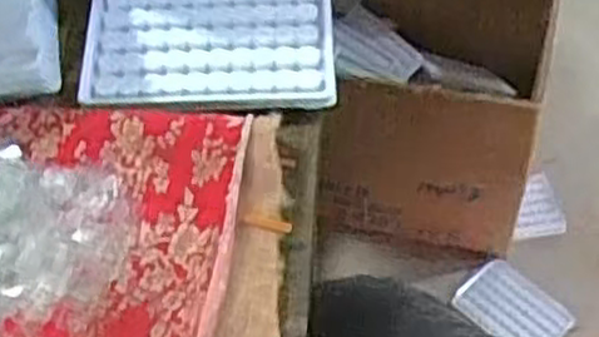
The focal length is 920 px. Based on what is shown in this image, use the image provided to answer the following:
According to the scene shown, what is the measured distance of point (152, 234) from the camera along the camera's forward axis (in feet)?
1.352

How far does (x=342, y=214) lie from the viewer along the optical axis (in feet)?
3.874

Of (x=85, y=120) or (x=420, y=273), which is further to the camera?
(x=420, y=273)

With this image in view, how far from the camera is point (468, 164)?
1080 mm

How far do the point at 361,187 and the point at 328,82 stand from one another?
67.2cm

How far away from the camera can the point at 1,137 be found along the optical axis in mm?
438

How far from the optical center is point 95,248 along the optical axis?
41.1 cm

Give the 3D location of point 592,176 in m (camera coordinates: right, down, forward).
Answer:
(0.455, 0.012, 1.472)

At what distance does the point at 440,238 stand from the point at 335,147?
23.2 cm

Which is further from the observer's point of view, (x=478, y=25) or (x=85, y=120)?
(x=478, y=25)

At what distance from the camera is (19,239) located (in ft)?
1.336

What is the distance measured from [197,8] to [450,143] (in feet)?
1.933

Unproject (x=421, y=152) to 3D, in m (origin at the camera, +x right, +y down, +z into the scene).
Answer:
(0.139, -0.019, 1.062)

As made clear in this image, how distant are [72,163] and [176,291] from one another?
0.280ft

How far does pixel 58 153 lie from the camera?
434mm

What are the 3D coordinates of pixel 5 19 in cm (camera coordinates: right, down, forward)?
(-13.8, -7.0, 42.8)

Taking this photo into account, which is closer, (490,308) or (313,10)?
(313,10)

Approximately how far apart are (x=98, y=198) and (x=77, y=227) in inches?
0.65

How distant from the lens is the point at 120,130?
0.434 metres

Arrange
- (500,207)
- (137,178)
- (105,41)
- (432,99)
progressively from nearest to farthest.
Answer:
1. (137,178)
2. (105,41)
3. (432,99)
4. (500,207)

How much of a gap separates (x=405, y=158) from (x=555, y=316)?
0.988ft

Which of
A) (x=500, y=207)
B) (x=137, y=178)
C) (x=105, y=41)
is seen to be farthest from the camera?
(x=500, y=207)

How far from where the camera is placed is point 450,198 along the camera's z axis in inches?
44.81
